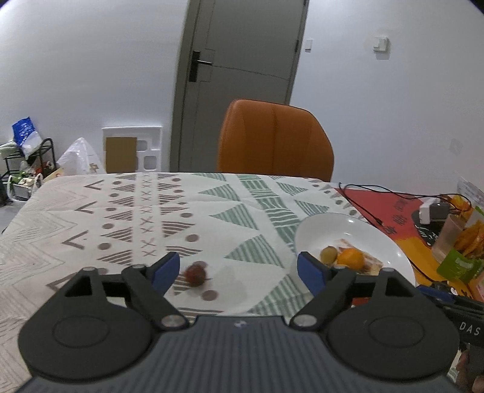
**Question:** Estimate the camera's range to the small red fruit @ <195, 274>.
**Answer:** About 24.0 centimetres

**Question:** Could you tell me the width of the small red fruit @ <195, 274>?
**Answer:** About 2.7 centimetres

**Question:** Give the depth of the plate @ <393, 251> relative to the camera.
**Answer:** About 30.8 centimetres

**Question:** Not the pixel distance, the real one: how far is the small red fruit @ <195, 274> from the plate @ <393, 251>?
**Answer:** About 31.6 centimetres

